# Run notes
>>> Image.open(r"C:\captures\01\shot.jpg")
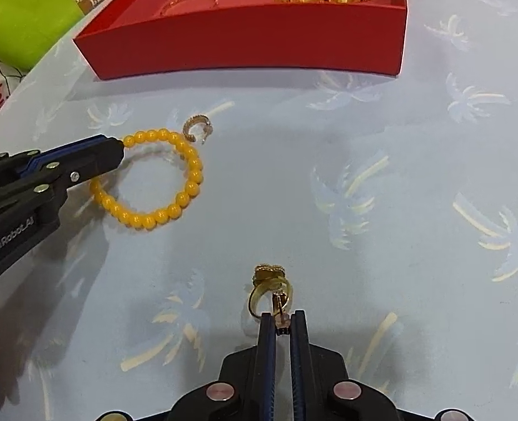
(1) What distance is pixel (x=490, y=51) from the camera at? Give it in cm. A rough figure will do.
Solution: About 20 cm.
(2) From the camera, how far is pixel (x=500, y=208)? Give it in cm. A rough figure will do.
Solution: It's about 14 cm away.
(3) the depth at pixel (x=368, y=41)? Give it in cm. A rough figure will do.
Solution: Roughly 18 cm from the viewpoint.
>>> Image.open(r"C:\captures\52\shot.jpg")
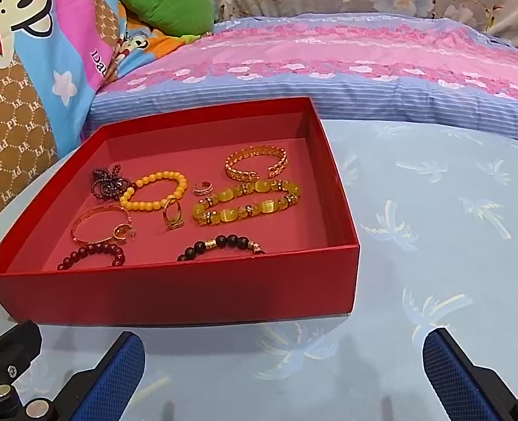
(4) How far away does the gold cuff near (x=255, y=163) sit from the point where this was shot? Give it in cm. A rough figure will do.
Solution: 34 cm from the camera.
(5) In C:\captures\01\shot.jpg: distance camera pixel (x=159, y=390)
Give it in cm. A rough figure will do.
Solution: 14 cm or so.
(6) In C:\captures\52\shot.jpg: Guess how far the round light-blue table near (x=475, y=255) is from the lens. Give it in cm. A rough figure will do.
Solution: Estimated at 20 cm.
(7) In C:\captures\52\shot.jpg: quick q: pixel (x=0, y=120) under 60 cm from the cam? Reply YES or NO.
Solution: YES
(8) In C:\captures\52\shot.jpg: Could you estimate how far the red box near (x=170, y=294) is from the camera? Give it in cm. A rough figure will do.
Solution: The red box near (x=170, y=294) sits about 17 cm away.
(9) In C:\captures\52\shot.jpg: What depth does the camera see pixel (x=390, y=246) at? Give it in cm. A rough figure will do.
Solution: The depth is 22 cm.
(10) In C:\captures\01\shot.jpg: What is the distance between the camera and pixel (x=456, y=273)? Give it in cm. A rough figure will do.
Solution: 13 cm from the camera.
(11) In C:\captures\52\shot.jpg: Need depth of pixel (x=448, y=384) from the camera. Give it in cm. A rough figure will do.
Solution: It's roughly 8 cm from the lens.
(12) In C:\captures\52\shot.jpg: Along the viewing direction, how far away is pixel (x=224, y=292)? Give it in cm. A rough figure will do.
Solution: Roughly 17 cm.
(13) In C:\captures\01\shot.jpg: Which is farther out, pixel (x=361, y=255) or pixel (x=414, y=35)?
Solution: Pixel (x=414, y=35) is further away.
